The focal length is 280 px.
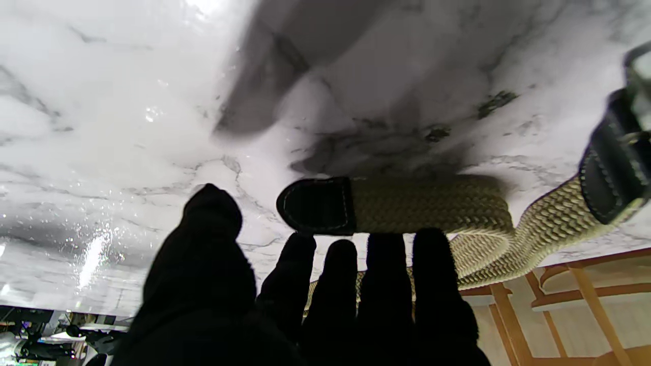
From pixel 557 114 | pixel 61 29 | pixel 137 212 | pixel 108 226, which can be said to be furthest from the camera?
pixel 108 226

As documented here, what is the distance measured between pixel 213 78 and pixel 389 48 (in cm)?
6.2

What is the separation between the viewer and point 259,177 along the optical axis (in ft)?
0.51

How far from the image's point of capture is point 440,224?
13.2 centimetres

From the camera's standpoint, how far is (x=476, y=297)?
415mm

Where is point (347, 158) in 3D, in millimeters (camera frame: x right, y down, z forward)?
(13, -18, 136)

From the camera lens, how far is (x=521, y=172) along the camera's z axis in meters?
0.15

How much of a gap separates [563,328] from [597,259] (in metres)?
0.10

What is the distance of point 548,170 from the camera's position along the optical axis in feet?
0.48

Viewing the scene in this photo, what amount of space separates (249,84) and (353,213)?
7.2 cm

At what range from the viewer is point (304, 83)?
10.1cm

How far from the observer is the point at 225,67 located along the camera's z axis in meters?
0.10

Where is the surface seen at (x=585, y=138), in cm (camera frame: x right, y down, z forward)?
(12.1, -2.5, 12.4)

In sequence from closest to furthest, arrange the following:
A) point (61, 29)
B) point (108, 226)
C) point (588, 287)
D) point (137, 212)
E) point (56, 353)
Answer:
point (61, 29), point (137, 212), point (108, 226), point (588, 287), point (56, 353)

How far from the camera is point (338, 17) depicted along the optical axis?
0.08m

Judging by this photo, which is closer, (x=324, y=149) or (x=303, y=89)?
(x=303, y=89)

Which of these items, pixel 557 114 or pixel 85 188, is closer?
pixel 557 114

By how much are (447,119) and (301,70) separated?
0.210 ft

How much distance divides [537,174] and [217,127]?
166 mm

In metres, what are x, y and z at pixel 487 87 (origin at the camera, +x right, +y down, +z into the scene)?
(0.062, -0.039, 0.101)

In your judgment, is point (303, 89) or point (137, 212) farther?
point (137, 212)

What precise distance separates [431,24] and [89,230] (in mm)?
274

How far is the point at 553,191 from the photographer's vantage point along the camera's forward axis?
0.16 meters
